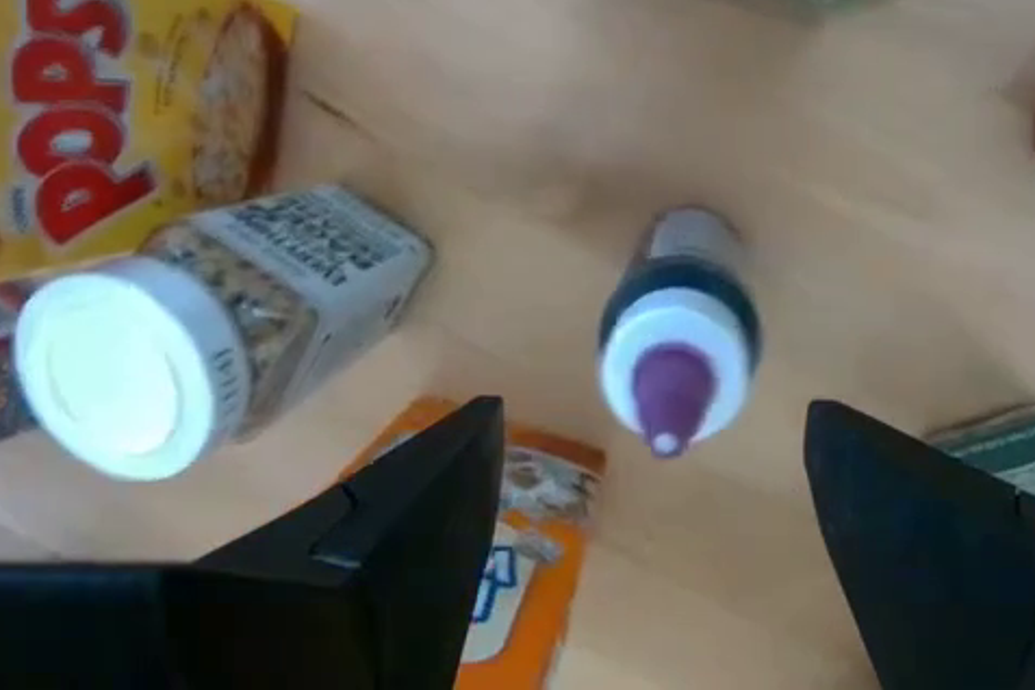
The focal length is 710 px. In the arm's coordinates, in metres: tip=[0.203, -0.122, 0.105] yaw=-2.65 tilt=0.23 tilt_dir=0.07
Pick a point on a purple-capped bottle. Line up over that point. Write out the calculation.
Purple-capped bottle: at (680, 322)
Where the gripper would land: (663, 394)
Error right in the image ≈ 0.002 m
Error up in the image ≈ 0.010 m
Image right, in the arm's axes = (cos(yaw), sin(yaw)) = (cos(-2.65), sin(-2.65)) = (-0.882, -0.472)
Image up, in the arm's axes = (-sin(yaw), cos(yaw)) = (0.472, -0.882)
Move = error right × image right + error up × image up = 0.002 × (-0.882, -0.472) + 0.010 × (0.472, -0.882) = (0.003, -0.010) m
New position = tip + move = (0.203, -0.122) + (0.003, -0.010) = (0.206, -0.132) m
Distance to move = √(0.003² + (-0.010)²) = 0.010 m
Lined up before moving (within 0.02 m)? 0.010 < 0.02, so yes
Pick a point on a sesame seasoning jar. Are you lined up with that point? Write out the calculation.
Sesame seasoning jar: at (179, 341)
Where the gripper would land: (663, 394)
Error right in the image ≈ -0.092 m
Error up in the image ≈ 0.007 m
Image right, in the arm's axes = (cos(yaw), sin(yaw)) = (cos(-2.65), sin(-2.65)) = (-0.882, -0.472)
Image up, in the arm's axes = (-sin(yaw), cos(yaw)) = (0.472, -0.882)
Move = error right × image right + error up × image up = -0.092 × (-0.882, -0.472) + 0.007 × (0.472, -0.882) = (0.084, 0.037) m
New position = tip + move = (0.203, -0.122) + (0.084, 0.037) = (0.287, -0.085) m
Distance to move = √(0.084² + 0.037²) = 0.092 m
Lined up (within 0.02 m)? 0.092 ≥ 0.02, so no
